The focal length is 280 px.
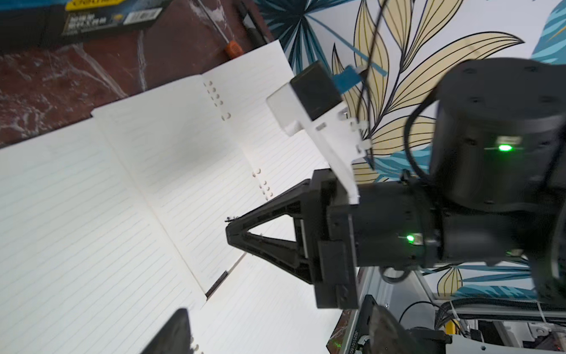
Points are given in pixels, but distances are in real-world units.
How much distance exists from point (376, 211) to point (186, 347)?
0.146 meters

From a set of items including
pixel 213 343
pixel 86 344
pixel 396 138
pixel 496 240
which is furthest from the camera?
pixel 396 138

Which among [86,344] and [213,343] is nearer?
[86,344]

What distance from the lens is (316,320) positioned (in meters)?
0.438

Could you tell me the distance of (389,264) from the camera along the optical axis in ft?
0.677

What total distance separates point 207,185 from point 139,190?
0.081 m

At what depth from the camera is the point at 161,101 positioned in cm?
32.7

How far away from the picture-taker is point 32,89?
0.790 ft

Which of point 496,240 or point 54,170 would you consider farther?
point 54,170

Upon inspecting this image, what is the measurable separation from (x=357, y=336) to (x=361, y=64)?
46.0cm

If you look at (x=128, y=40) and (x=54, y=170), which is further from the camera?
(x=128, y=40)

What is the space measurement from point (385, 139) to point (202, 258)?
1.488 ft

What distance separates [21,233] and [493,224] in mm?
342

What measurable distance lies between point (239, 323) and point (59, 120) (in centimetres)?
27.2

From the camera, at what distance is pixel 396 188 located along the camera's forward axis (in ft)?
0.685

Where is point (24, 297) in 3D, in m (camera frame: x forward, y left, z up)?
(0.214, 0.192, -0.084)

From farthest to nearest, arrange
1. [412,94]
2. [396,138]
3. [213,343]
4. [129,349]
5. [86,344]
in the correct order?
[396,138] → [412,94] → [213,343] → [129,349] → [86,344]

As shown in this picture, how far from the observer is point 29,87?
0.240m

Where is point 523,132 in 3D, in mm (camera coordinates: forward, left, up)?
(140, -118, 21)

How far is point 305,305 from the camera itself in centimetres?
42.9

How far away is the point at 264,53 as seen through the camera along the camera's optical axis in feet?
1.436

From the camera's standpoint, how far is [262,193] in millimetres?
417

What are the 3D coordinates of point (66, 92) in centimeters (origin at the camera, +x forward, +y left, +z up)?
(25.9, 20.4, 7.5)
